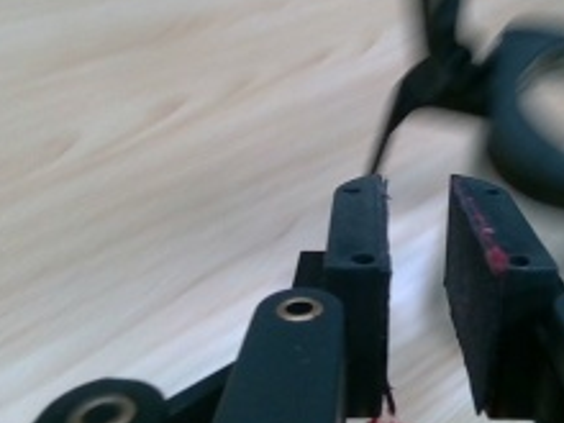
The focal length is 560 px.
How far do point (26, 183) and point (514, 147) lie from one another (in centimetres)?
18.7

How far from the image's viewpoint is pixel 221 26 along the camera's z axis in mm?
313

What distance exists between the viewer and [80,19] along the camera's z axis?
31.6cm

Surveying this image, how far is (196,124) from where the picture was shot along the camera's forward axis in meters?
0.256

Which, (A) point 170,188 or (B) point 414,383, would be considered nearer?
(B) point 414,383

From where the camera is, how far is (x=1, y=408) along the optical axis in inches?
6.73

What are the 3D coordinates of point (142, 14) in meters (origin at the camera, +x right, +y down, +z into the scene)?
(-0.077, -0.111, 0.321)

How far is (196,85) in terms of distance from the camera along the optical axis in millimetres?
275

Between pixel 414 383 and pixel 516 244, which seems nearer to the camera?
pixel 516 244

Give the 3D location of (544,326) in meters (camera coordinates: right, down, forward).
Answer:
(0.035, 0.015, 0.070)

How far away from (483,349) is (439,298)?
0.384 feet

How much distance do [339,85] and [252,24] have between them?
0.073 meters

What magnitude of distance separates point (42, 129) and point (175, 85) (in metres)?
0.061

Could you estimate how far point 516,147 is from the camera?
0.122 metres

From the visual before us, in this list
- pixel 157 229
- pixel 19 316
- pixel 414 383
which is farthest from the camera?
pixel 157 229

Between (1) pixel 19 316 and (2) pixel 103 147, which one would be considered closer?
(1) pixel 19 316

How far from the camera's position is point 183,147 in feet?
0.806

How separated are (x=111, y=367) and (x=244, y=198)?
0.079 metres

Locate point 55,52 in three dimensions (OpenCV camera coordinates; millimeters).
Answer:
(-112, -80, 294)

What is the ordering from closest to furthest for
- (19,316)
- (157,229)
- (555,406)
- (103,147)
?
1. (555,406)
2. (19,316)
3. (157,229)
4. (103,147)

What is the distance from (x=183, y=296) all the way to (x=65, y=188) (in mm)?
72

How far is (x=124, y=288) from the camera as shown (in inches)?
7.76

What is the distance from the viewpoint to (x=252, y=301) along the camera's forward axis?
193mm
